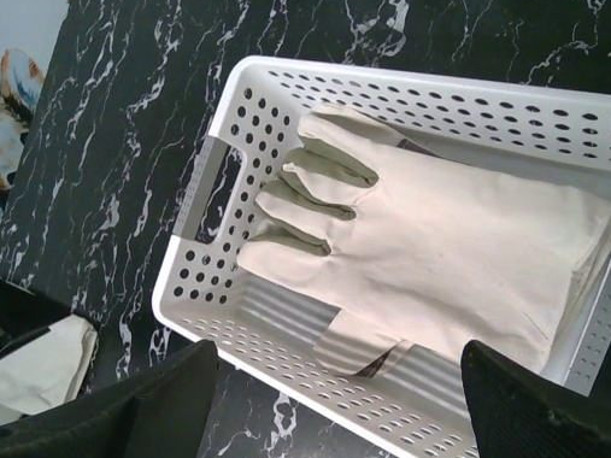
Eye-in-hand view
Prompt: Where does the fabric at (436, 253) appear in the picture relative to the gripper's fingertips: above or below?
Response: above

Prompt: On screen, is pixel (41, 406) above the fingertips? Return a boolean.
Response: false

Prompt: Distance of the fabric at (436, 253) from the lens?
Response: approx. 32.7 cm

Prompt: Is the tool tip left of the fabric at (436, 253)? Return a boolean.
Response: true

